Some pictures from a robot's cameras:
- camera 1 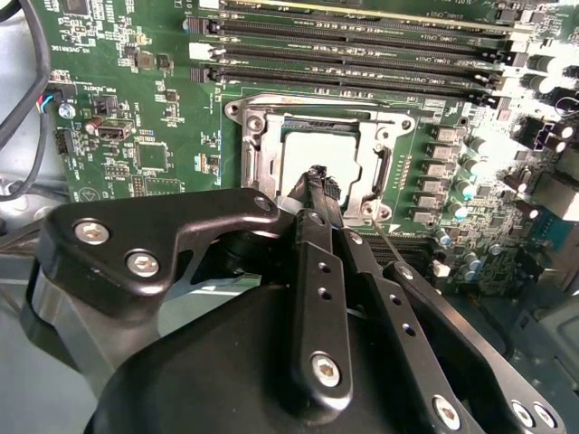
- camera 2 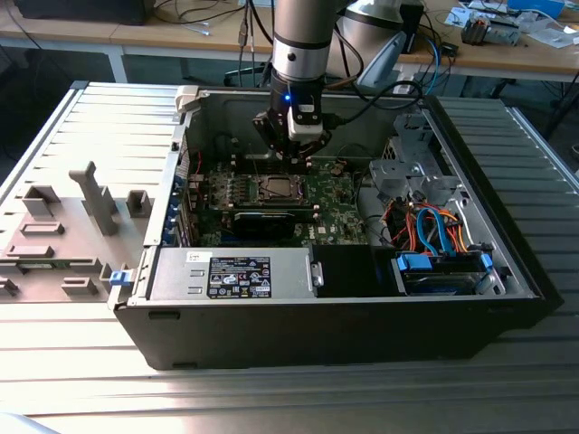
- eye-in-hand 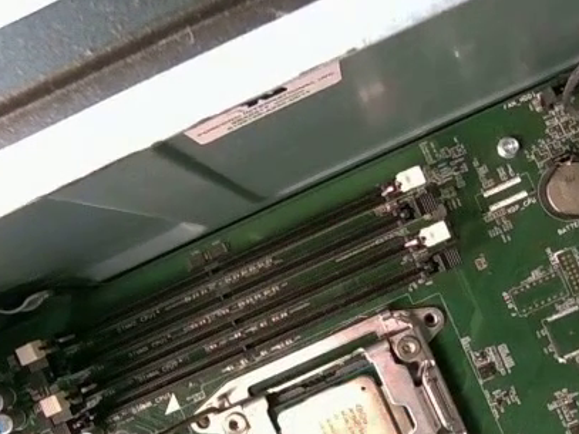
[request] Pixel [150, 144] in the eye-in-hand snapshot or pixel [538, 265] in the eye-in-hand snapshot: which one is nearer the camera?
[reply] pixel [150, 144] in the eye-in-hand snapshot
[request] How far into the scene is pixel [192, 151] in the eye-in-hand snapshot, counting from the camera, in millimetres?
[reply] 115
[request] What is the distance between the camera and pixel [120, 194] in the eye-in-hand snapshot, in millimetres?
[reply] 123
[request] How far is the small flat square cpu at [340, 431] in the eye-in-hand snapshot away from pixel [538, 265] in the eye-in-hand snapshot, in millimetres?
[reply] 95
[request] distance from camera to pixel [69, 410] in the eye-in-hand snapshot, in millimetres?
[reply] 205
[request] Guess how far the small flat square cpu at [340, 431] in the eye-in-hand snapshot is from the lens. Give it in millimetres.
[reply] 197
